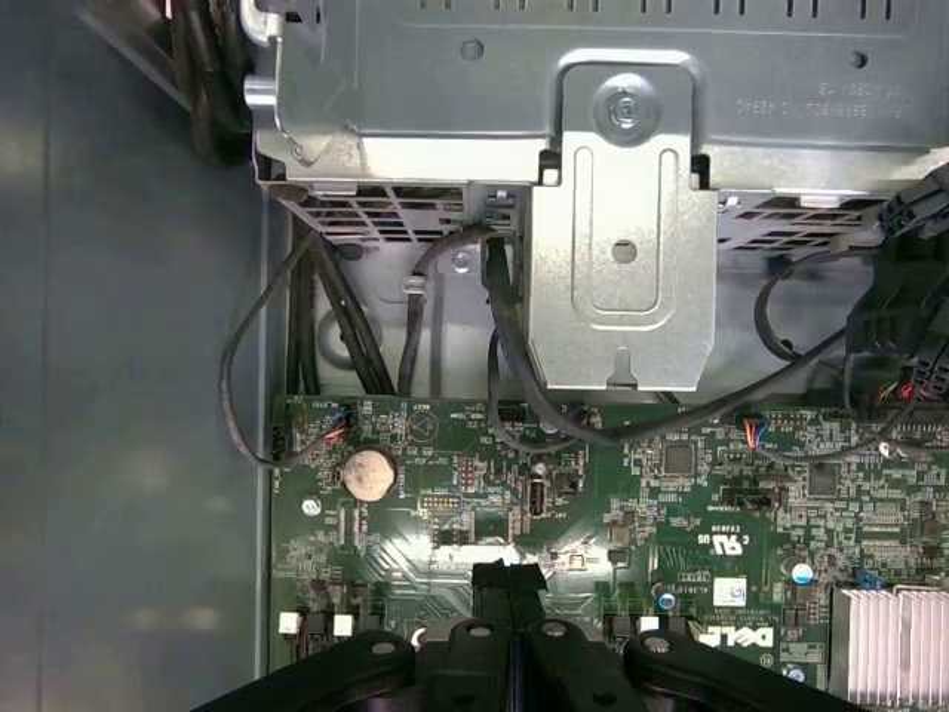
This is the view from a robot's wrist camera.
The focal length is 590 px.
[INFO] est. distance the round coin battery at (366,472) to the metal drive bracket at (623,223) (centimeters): 14
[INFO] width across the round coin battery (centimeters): 2
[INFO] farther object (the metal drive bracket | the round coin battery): round coin battery
